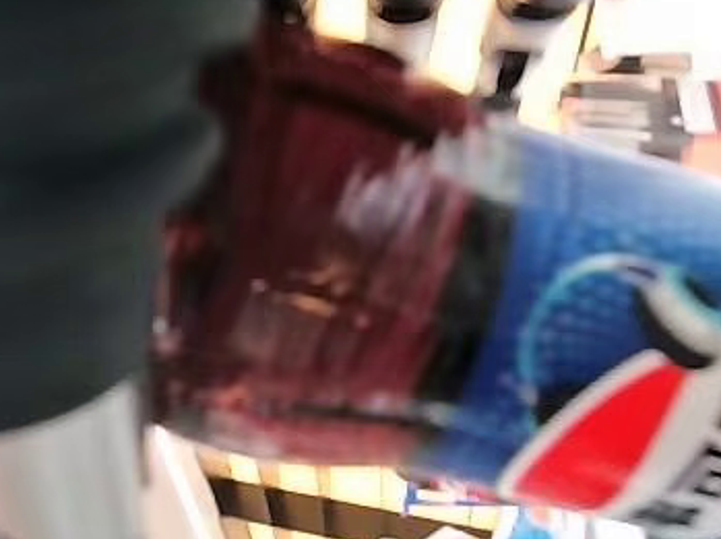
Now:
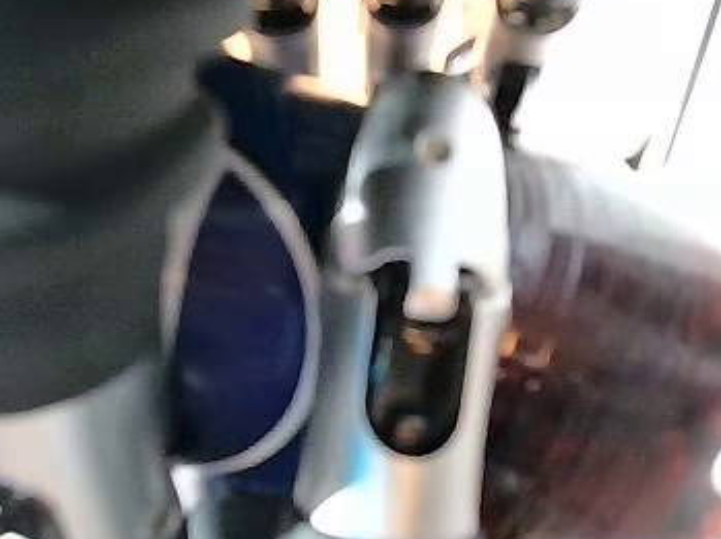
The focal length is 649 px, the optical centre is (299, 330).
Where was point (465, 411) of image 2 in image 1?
moved
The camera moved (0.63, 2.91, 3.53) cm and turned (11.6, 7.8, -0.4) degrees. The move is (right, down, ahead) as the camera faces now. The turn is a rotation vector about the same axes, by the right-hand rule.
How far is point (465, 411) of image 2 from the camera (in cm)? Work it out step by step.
Same point in image 1: it moved, so can't triangulate
Depth by eye ≈ 8.5 cm
